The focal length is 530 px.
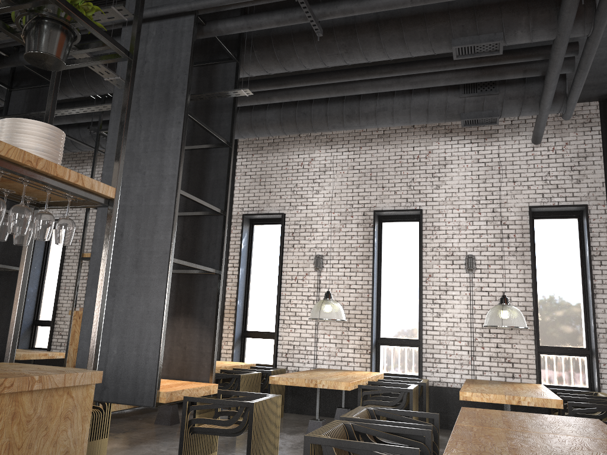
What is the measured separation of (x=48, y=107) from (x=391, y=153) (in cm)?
651

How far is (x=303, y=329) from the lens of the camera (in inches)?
347

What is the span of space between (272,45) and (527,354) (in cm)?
561

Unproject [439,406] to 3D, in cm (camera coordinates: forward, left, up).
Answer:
(784, -203, -283)

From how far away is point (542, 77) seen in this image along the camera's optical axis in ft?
22.2

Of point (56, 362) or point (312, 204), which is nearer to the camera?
point (312, 204)

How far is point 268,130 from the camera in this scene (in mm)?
8114

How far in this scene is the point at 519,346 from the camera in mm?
7700

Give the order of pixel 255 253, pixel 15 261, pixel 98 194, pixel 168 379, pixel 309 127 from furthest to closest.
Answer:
1. pixel 255 253
2. pixel 309 127
3. pixel 15 261
4. pixel 168 379
5. pixel 98 194

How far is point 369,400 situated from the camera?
6.66 metres

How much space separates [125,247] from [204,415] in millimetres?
3292

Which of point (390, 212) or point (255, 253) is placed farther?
point (255, 253)

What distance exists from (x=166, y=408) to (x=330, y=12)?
539cm

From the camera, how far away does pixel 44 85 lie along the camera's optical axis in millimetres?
6830

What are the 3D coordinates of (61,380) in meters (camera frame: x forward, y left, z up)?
(2.47, 1.14, -0.77)

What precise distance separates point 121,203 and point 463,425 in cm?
339

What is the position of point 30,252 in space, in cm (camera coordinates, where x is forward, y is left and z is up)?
(311, 161, -21)

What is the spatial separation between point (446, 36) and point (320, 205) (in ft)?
14.1

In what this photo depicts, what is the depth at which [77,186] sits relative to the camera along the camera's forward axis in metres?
2.74

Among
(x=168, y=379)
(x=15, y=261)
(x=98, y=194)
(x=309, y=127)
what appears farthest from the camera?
(x=309, y=127)

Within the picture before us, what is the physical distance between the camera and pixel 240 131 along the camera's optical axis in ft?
27.1

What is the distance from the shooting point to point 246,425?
14.1 ft
